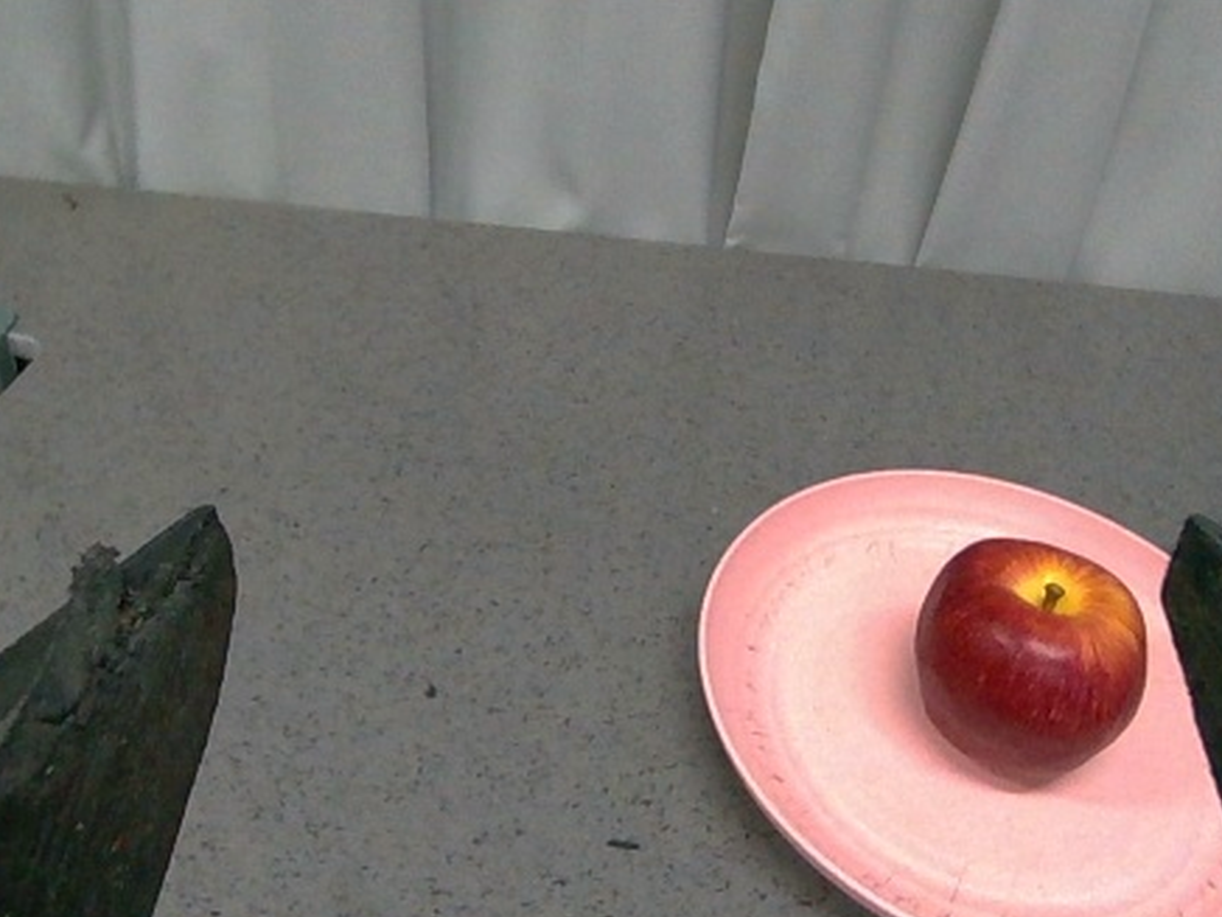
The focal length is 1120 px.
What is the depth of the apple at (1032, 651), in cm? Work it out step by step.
Actual size ≈ 8.3 cm
Edges: (976, 765), (1080, 557)
Apparent size = √((1080 − 976)² + (765 − 557)²) = 233 px
Depth = focal length × actual size ÷ apparent size = 1120 × 8.3 ÷ 233 = 39.9 cm
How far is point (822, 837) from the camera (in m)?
0.380
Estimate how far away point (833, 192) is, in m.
0.720
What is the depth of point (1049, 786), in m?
0.406
